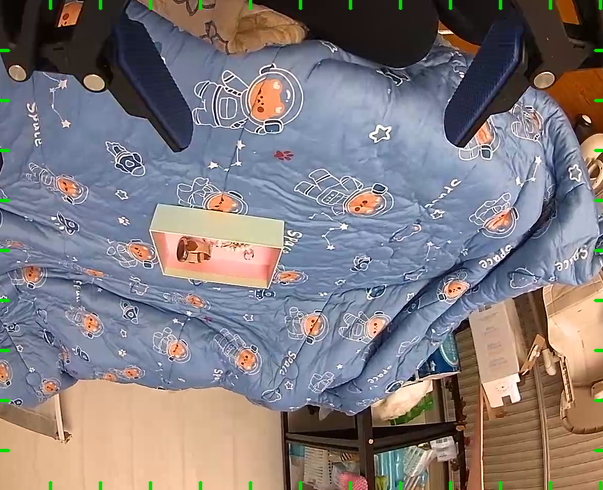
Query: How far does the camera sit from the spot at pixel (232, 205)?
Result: 441 millimeters.
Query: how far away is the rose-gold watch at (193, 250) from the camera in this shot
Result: 500 millimeters.
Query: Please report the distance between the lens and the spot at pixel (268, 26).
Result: 234 millimeters.
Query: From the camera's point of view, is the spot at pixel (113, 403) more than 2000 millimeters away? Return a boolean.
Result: False
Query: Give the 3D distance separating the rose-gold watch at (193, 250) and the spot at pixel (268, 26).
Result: 367 millimeters.
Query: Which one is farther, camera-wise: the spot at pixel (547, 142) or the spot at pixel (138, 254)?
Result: The spot at pixel (138, 254).
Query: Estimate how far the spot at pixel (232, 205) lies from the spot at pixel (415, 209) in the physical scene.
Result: 264 millimeters.
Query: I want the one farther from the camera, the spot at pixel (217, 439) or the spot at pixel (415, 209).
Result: The spot at pixel (217, 439).
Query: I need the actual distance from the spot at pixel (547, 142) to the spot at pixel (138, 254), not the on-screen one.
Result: 750 millimeters.
